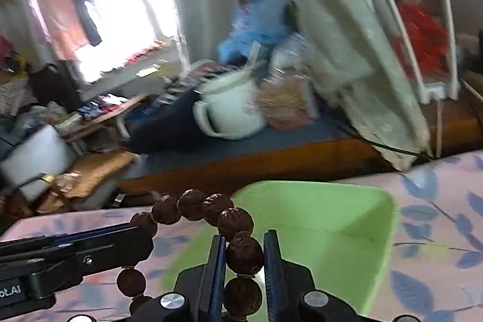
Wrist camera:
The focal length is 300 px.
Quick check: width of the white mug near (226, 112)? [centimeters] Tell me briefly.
9.2cm
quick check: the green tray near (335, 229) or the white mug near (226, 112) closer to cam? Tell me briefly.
The green tray is the nearer one.
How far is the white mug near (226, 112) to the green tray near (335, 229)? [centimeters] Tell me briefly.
About 23.6cm.
